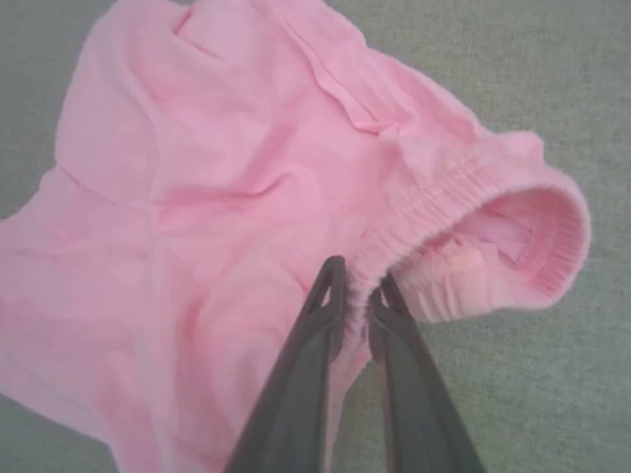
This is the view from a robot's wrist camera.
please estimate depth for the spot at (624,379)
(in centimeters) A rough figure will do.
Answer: 11 centimeters
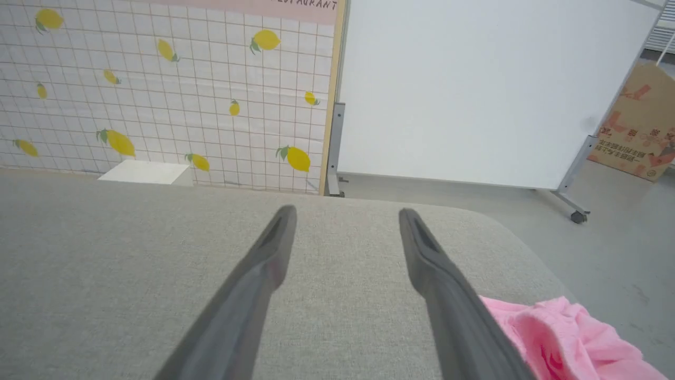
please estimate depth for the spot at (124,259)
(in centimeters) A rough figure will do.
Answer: 26 centimeters
